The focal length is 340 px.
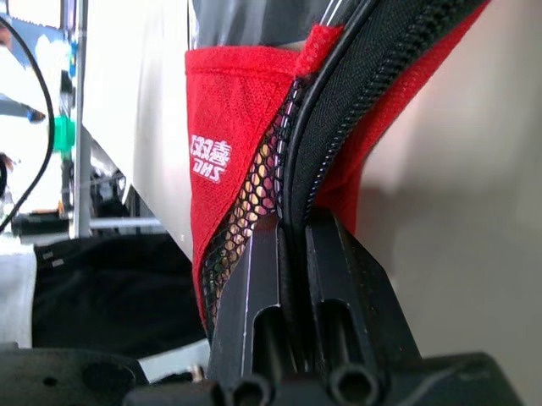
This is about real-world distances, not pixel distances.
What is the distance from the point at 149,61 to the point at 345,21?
0.986 feet

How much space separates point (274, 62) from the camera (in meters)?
0.102

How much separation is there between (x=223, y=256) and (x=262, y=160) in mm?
43

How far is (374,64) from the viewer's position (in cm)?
6.6

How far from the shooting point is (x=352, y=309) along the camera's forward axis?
60mm

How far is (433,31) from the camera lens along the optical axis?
0.203ft

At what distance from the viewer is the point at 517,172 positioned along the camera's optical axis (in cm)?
7.4

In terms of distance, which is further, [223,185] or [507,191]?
[223,185]

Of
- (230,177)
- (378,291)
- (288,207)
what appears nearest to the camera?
(378,291)

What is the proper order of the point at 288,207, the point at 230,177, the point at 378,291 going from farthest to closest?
the point at 230,177 > the point at 288,207 > the point at 378,291

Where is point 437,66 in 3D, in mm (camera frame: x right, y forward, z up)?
(36, 70, 29)

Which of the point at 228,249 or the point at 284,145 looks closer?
the point at 284,145

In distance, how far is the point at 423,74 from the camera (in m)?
0.071

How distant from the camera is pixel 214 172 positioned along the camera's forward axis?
12.4 centimetres

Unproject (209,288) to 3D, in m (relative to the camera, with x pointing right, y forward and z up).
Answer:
(-0.023, 0.133, -0.034)

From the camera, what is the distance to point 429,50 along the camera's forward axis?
0.066m

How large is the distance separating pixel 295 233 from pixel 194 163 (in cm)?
7.3

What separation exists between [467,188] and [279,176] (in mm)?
47

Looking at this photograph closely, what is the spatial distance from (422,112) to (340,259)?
0.160ft

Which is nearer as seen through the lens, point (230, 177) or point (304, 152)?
point (304, 152)

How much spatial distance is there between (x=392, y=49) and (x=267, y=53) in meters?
0.053

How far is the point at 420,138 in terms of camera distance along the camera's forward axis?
3.54 inches

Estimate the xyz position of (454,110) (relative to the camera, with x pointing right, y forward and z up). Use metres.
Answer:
(0.047, 0.083, 0.023)
